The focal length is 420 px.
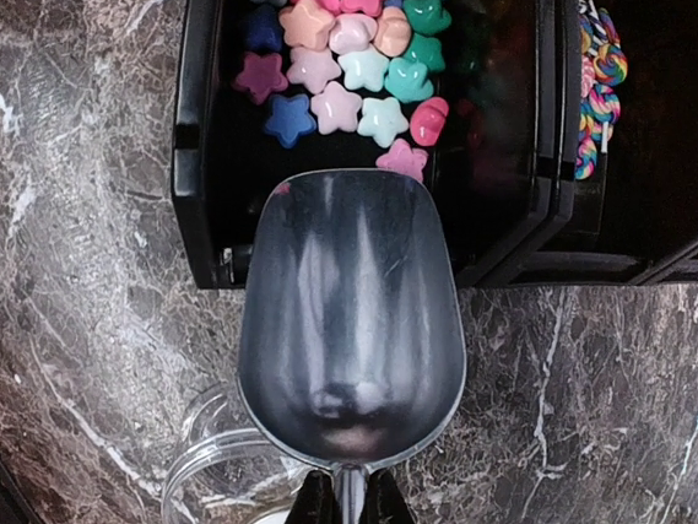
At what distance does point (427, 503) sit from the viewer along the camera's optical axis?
0.785 ft

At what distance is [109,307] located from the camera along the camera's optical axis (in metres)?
0.176

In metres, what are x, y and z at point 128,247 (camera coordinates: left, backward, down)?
(0.101, -0.175, -0.007)

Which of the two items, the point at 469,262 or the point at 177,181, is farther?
the point at 469,262

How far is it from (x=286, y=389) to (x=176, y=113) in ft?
0.254

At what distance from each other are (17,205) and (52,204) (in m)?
0.020

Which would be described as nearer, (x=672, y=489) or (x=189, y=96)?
(x=189, y=96)

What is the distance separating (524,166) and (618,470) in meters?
0.330

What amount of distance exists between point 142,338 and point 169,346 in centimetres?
1.4

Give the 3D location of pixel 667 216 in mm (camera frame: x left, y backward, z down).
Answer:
(-173, -182, -26)

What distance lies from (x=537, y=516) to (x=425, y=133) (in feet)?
0.991

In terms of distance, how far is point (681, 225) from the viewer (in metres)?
0.173

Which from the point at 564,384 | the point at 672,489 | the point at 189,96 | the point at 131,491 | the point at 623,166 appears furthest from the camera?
the point at 672,489

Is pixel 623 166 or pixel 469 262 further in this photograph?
pixel 623 166

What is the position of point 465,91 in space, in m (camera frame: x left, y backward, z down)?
(-0.050, -0.167, -0.074)

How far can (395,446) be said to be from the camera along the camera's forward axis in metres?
0.087

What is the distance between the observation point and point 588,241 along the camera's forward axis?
238 millimetres

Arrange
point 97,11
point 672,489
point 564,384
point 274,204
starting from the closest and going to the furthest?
point 274,204 → point 97,11 → point 564,384 → point 672,489

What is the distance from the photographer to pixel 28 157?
155 mm

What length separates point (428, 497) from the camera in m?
0.239

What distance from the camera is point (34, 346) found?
167 millimetres

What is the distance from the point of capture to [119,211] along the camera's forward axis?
171 mm

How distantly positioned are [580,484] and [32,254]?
0.412 meters
